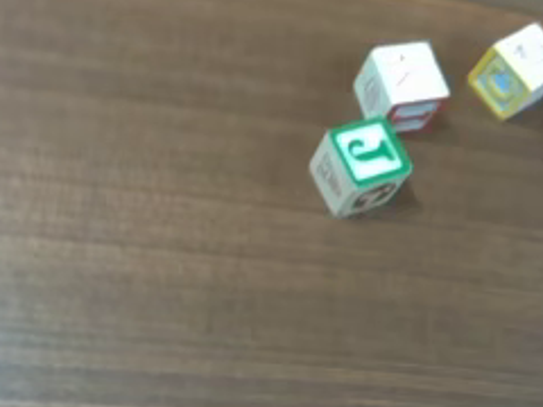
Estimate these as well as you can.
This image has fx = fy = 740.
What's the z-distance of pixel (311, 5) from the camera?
394 millimeters
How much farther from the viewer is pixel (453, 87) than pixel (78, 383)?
107 millimeters
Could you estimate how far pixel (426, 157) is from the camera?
364 millimeters
